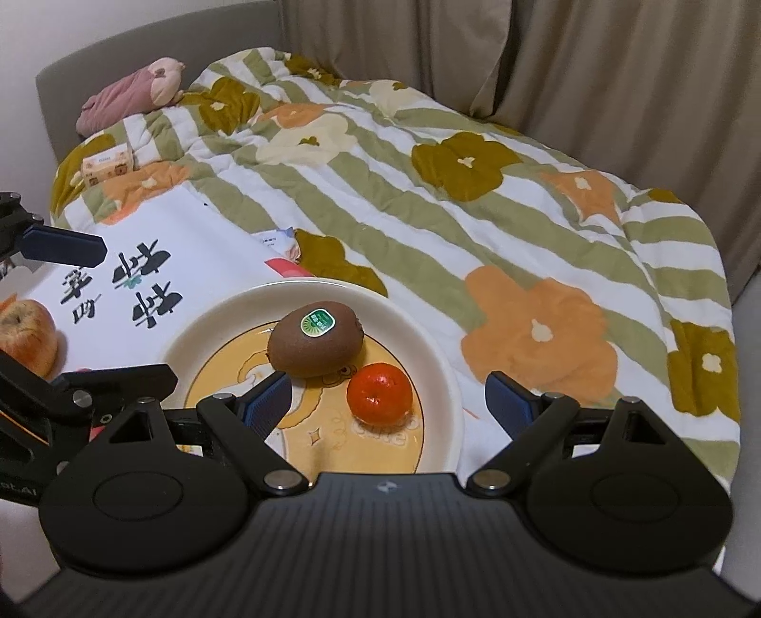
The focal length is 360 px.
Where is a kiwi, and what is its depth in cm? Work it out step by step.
Pixel: (318, 337)
Opposite edges: (268, 355), (361, 325)
Span in pixels = sqrt((361 - 268)^2 + (355 - 325)^2) = 98 px
Real span ≈ 6.3 cm
Depth = focal length * real span / span in pixels = 360 * 6.3 / 98 = 23.1 cm
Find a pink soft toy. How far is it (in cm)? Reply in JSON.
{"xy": [151, 86], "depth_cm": 75.5}
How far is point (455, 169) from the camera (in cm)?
75.0
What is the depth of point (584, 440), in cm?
8.2
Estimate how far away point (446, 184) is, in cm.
73.3
